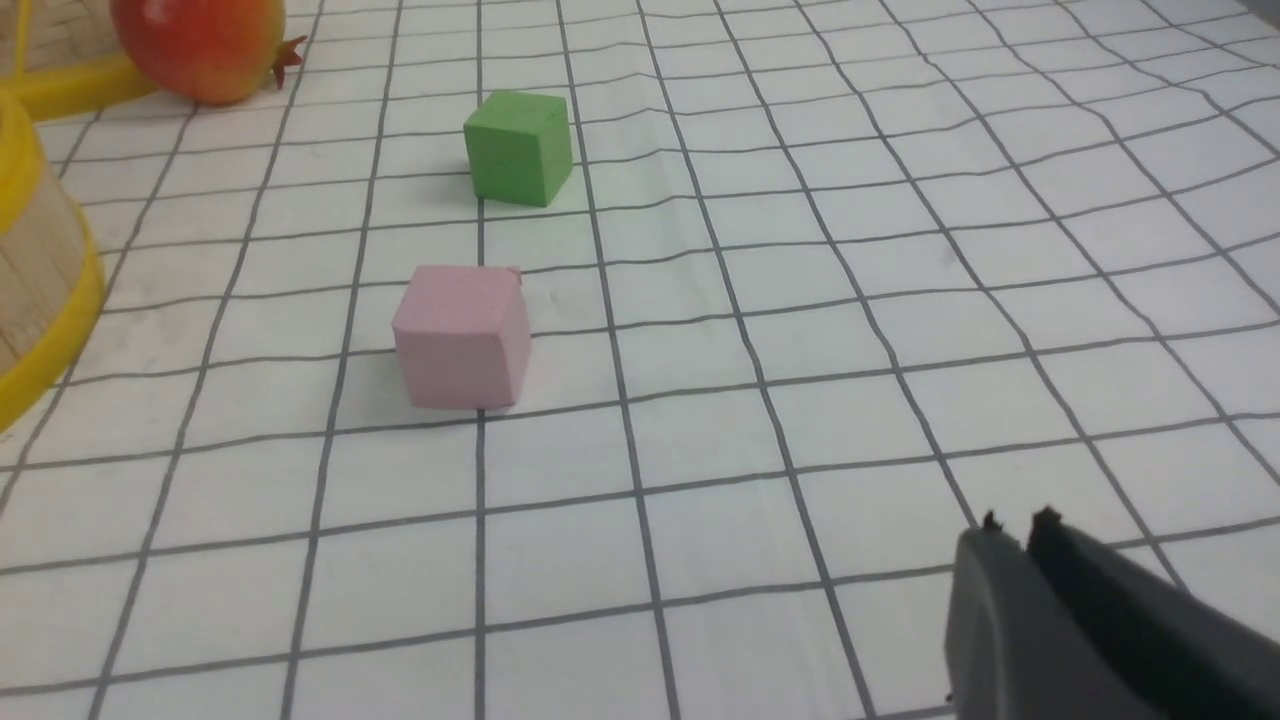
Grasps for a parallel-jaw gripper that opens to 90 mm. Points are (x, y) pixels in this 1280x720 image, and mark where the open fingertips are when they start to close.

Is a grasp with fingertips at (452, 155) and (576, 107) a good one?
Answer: No

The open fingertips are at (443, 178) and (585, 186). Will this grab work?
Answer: Yes

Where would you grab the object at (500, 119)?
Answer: [[442, 176], [599, 170]]

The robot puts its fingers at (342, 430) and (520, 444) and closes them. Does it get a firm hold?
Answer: No

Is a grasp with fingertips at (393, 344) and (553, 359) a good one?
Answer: Yes

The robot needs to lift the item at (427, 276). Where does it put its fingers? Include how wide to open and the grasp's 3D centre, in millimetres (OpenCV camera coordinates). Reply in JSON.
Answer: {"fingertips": [[386, 356], [557, 358]], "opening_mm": 60, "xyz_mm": [-65, -7, 314]}

